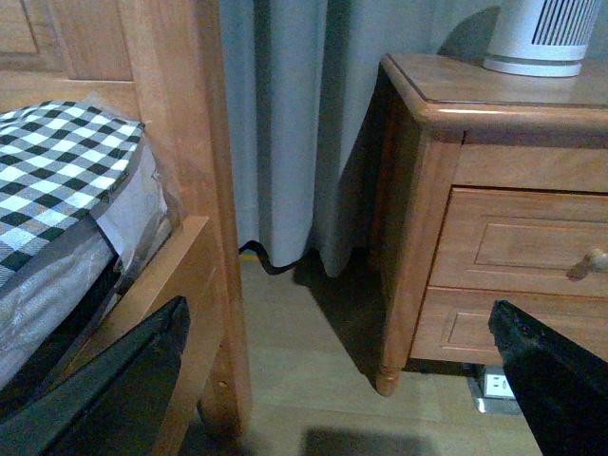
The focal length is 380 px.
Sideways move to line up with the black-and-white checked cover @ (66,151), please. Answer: left by 171 mm
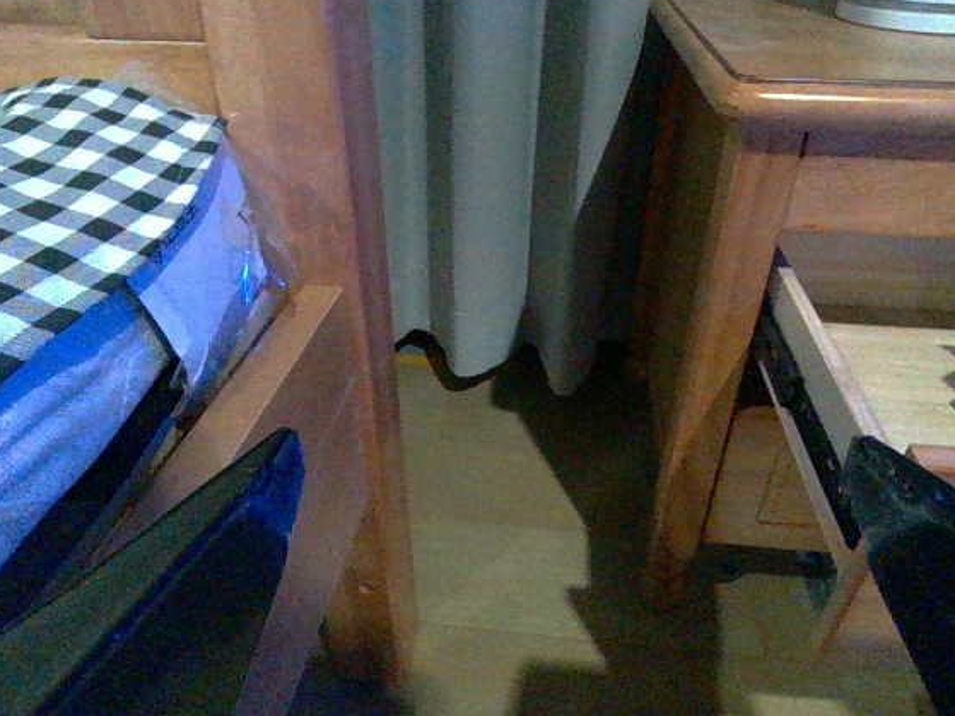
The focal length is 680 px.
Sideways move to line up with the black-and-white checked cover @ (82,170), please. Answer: left by 171 mm
